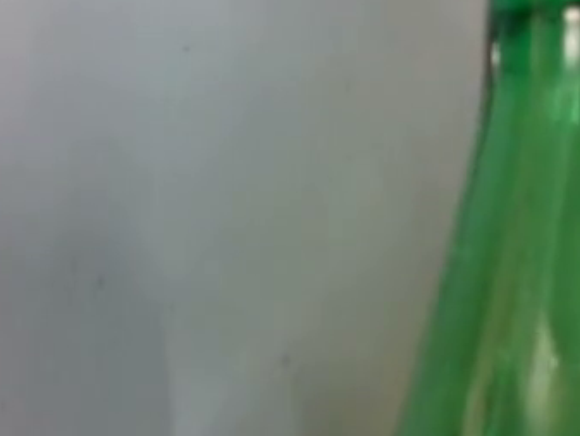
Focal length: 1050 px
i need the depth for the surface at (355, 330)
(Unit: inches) 4.7 in.
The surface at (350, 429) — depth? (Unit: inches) 4.7 in.
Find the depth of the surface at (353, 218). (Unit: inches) 4.6 in.
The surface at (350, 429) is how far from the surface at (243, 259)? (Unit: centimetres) 2.3 cm.
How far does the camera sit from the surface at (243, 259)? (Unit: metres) 0.117 m.
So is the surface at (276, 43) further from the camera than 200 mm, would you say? No.
